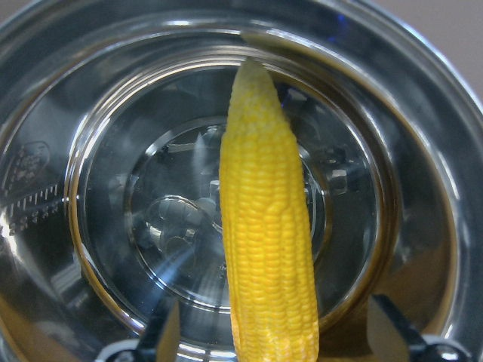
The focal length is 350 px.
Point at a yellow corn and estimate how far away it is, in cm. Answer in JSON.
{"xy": [264, 207], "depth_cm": 17.0}
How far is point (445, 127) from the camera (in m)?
0.122
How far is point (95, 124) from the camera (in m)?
0.200
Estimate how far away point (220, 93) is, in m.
0.206
